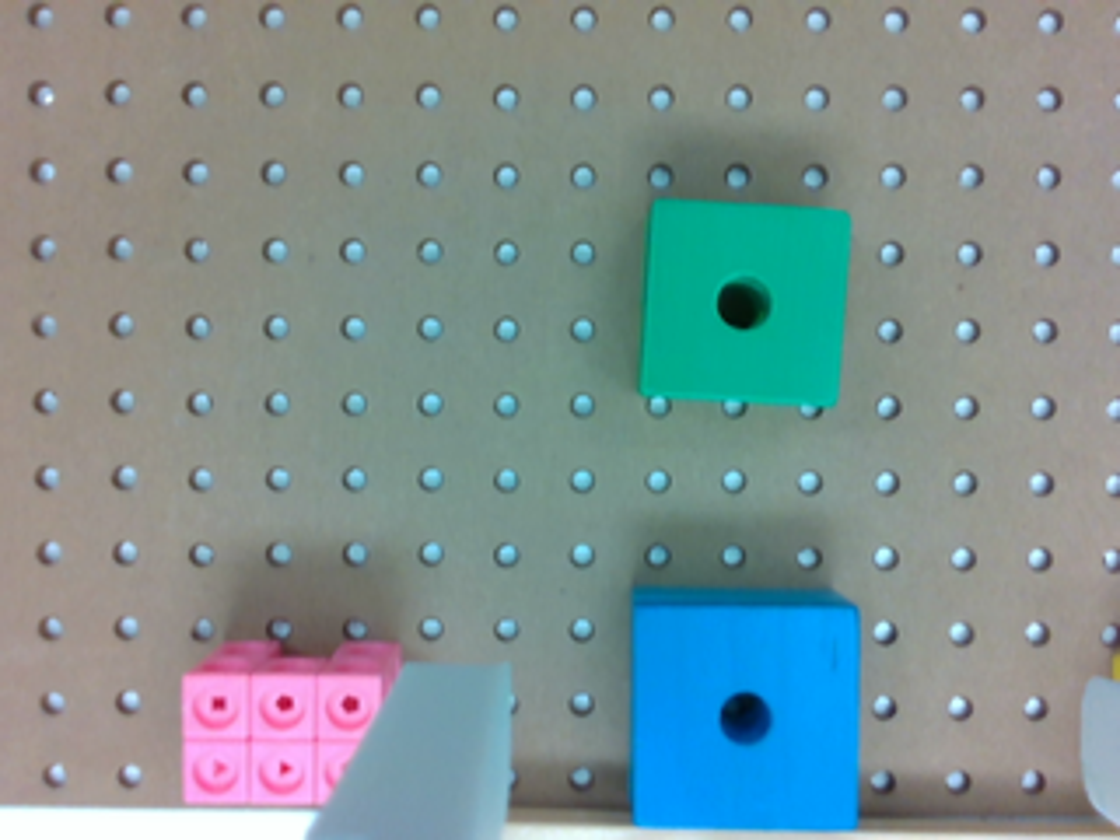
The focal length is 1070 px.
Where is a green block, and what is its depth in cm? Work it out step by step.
Location: (743, 278)
Endpoints: (647, 297), (846, 309)
Size in the image = √((846 − 647)² + (309 − 297)²) = 199 px
Physical size ≈ 6.0 cm
Distance = focal length × physical size ÷ size in the image = 1070 × 6.0 ÷ 199 = 32.3 cm
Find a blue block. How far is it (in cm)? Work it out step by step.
Location: (743, 722)
Endpoints: (635, 708), (859, 708)
Size in the image = 859 − 635 = 224 px
Physical size ≈ 6.8 cm
Distance = focal length × physical size ÷ size in the image = 1070 × 6.8 ÷ 224 = 32.5 cm
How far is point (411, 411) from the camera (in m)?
0.356
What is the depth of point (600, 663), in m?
0.360
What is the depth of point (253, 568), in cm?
35.9
